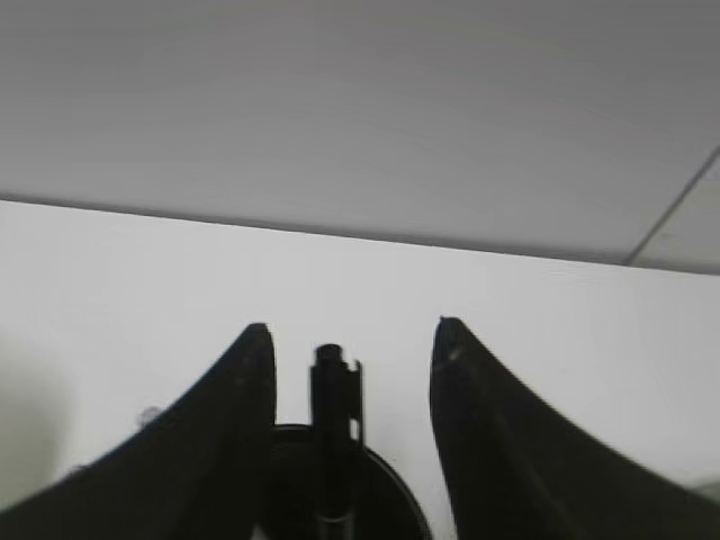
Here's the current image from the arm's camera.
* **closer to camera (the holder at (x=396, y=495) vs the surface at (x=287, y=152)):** The holder at (x=396, y=495).
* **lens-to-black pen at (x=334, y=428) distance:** 14 cm.
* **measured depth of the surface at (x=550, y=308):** 31 cm.
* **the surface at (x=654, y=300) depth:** 32 cm.
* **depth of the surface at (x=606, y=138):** 28 cm.
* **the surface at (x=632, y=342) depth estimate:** 30 cm.
